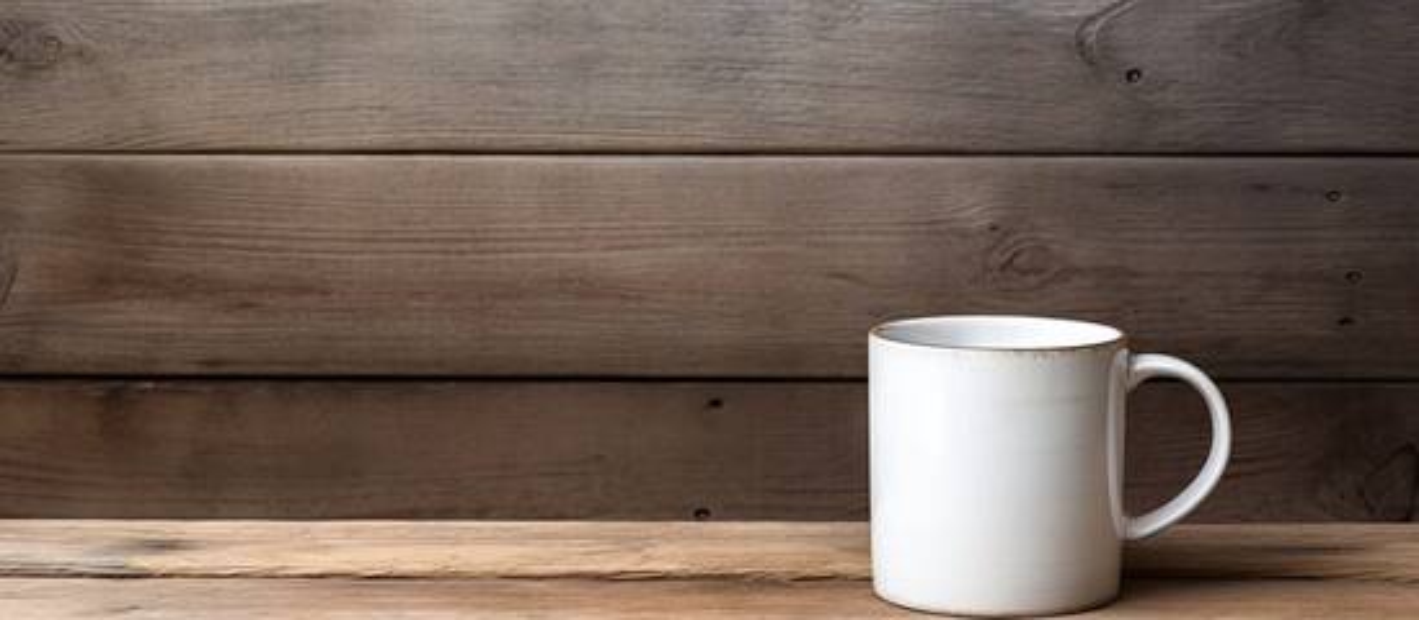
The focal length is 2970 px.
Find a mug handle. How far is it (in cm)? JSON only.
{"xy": [1213, 458], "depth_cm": 99.0}
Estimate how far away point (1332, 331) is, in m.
1.349
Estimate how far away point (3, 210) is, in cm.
136.1
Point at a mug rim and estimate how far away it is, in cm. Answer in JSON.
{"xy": [1022, 321], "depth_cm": 101.3}
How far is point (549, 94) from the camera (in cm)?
133.9
